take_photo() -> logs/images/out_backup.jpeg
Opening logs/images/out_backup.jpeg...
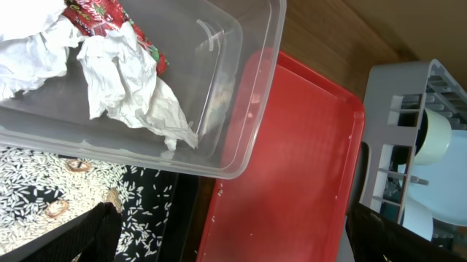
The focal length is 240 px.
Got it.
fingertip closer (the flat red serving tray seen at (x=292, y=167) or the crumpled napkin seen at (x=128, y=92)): The crumpled napkin
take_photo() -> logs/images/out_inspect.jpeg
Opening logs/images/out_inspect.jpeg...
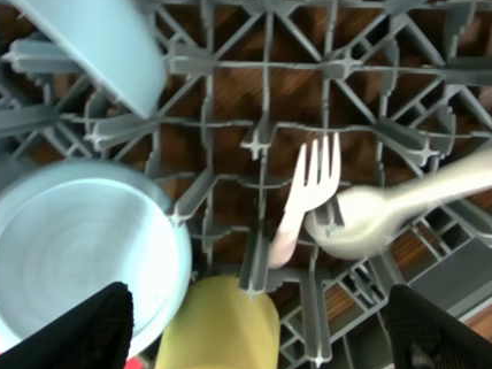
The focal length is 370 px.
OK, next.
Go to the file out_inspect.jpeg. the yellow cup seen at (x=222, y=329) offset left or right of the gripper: Left by 22 millimetres
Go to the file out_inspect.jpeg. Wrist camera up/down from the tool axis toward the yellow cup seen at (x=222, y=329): Down
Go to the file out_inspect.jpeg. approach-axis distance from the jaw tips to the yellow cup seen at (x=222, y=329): 86 millimetres
